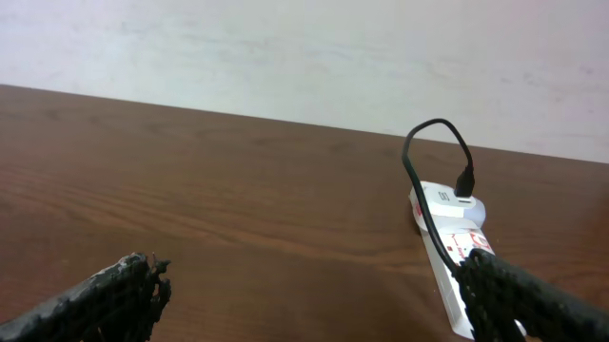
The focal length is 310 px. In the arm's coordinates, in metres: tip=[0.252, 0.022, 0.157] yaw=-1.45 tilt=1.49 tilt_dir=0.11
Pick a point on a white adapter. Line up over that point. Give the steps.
White adapter: pixel (458, 213)
Going straight down, the gripper lands: below the image
Offset right in the image ≈ 0.166 m
Offset up in the image ≈ 0.189 m
Image right, in the arm's axes = (cos(yaw), sin(yaw)) = (cos(-1.45), sin(-1.45)) = (0.121, -0.993)
Image up, in the arm's axes = (-sin(yaw), cos(yaw)) = (0.993, 0.121)
Move = offset right × image right + offset up × image up = 0.166 × (0.121, -0.993) + 0.189 × (0.993, 0.121) = (0.208, -0.142) m
Goal = tip + move = (0.252, 0.022) + (0.208, -0.142) = (0.460, -0.120) m
Distance to move = √(0.208² + (-0.142)²) = 0.252 m
Already lined up (within 0.02 m)? 0.252 ≥ 0.02, so no
